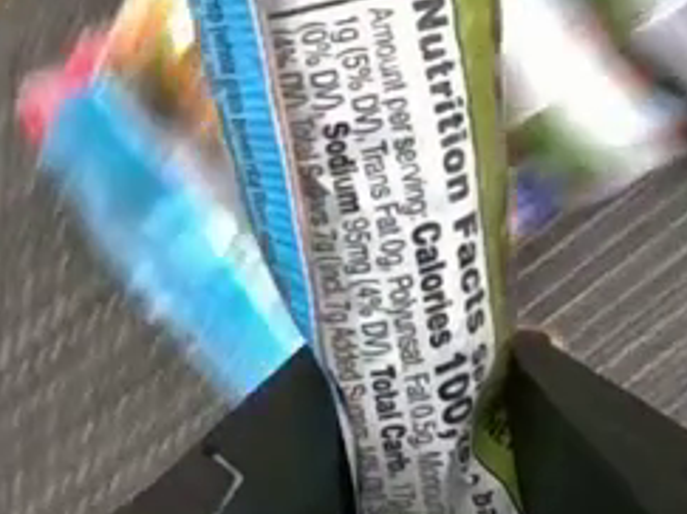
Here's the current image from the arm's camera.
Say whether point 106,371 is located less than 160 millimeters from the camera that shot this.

no

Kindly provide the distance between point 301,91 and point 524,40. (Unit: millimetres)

Approximately 135 millimeters.

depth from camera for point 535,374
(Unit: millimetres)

92 millimeters or so.

